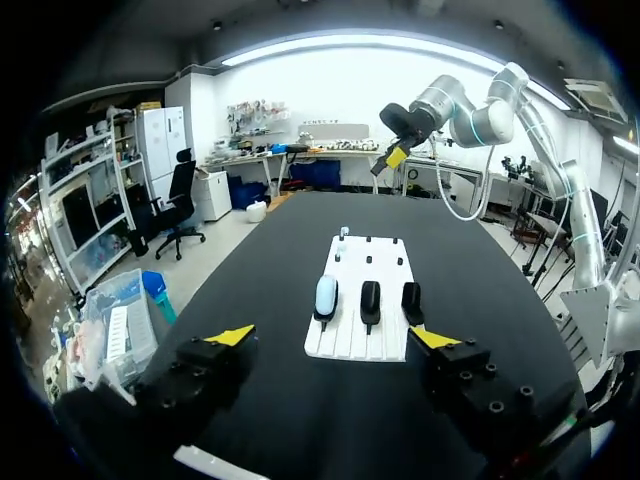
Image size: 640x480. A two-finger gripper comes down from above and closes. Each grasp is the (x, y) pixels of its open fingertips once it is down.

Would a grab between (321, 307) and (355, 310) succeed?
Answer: No

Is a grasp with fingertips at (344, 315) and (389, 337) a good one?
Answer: Yes

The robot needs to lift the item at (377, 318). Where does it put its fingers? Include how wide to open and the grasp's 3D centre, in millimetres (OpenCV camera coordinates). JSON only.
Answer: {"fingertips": [[352, 311], [387, 313]], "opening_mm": 49, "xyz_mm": [48, 85, 282]}

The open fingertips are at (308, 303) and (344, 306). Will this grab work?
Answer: Yes

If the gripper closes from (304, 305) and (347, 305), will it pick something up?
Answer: Yes

